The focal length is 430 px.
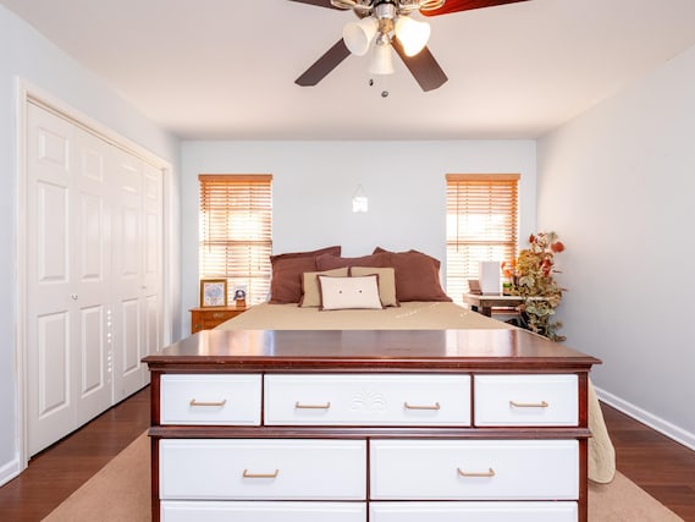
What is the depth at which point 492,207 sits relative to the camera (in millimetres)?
4654

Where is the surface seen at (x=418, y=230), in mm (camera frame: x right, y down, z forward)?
(752, -324, 4577)

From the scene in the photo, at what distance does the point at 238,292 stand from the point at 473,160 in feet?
9.27

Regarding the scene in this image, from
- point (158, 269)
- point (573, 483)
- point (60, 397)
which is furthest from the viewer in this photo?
point (158, 269)

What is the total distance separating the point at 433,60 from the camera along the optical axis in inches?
81.4

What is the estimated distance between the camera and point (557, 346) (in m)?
1.51

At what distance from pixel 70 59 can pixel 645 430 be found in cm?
444

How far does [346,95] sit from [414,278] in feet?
5.30

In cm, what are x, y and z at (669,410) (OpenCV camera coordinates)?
(207, 96, 278)

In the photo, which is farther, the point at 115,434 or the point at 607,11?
the point at 115,434

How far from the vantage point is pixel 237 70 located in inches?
115

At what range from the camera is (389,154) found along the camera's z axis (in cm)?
457

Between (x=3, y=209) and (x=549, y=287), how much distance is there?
13.5 feet

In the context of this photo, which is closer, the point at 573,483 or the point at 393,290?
the point at 573,483

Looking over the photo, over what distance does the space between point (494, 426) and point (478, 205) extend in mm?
3625

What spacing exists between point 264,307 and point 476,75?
7.56 feet

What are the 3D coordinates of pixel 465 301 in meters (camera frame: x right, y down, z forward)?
(1.23, 0.42, 4.47)

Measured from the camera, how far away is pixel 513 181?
463 cm

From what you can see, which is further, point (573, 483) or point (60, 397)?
point (60, 397)

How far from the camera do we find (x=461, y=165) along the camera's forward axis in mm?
4579

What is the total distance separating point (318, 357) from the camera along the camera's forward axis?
4.39 ft

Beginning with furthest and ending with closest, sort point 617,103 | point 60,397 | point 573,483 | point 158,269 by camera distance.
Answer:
1. point 158,269
2. point 617,103
3. point 60,397
4. point 573,483

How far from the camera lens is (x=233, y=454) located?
132cm
